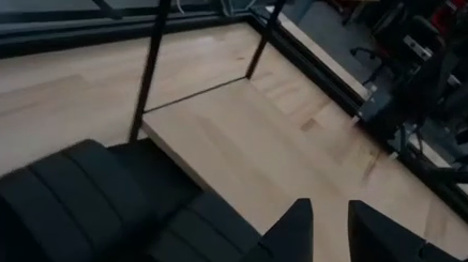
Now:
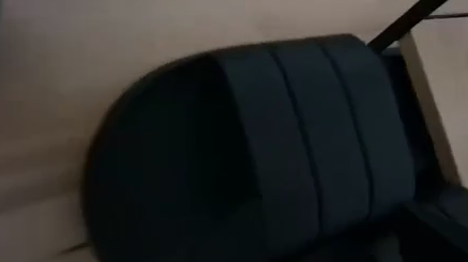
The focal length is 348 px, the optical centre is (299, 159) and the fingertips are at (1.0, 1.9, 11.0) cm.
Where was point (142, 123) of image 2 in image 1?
out of view
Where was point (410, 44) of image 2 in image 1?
[148, 128]
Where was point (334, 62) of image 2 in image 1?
[76, 159]
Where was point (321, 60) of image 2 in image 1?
[67, 162]
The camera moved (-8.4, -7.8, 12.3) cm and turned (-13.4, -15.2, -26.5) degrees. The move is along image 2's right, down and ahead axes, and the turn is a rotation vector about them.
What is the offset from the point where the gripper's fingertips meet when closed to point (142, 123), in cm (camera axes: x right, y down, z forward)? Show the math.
In image 1: out of view, so can't triangulate
Depth by eye ≈ 14.3 cm
Right of the camera = (x - centre x) * depth / focal length = (142 - 299) * 14.3 / 348 = -6.5 cm
Down from the camera = (y - centre y) * depth / focal length = (123 - 159) * 14.3 / 348 = -1.5 cm
Offset = (right, down, depth) - fingertips = (-6.5, -1.5, 14.3) - (1.0, 1.9, 11.0) = (-7.5, -3.4, 3.3) cm
Between the fingers? no
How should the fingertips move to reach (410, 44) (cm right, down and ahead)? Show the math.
In image 1: (148, 128)
Lens distortion: small
Corrected for the turn = (148, 128) rotated by (13.4, 15.2, 26.5) degrees = (287, 5)
Parallax in x = 287 - 410 = -123 px
Pixels from centre = 287 - 299 = -12 px
Depth = (focal length * move right - pixels from centre * move ahead) / parallax = (348 * (-8.4) - (-12) * 12.3) / (-123) = (-2923.2 - (-147.6)) / (-123) = -2775.6 / (-123) = 22.6 cm
Right of the camera = (x - centre x) * depth / focal length = (410 - 299) * 22.6 / 348 = 7.2 cm
Down from the camera = (y - centre y) * depth / focal length = (44 - 159) * 22.6 / 348 = -7.5 cm
Offset = (right, down, depth) - fingertips = (7.2, -7.5, 22.6) - (1.0, 1.9, 11.0) = (6.2, -9.4, 11.6) cm
Between the fingers? no
